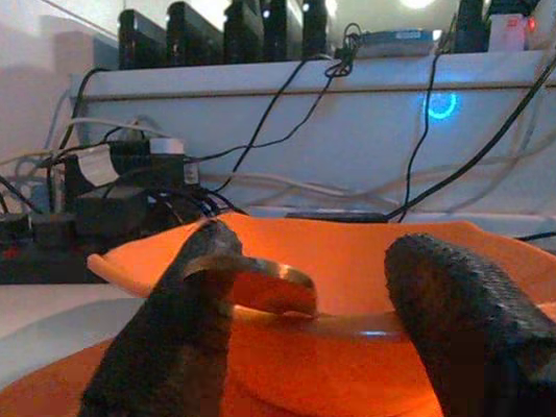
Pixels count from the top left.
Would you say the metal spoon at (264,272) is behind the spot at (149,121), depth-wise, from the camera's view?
No

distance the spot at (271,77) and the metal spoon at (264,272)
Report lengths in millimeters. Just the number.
535

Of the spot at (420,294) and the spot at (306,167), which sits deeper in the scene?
spot at (306,167)

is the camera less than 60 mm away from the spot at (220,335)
No

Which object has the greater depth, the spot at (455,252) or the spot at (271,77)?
spot at (271,77)

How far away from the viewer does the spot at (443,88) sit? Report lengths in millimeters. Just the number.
534

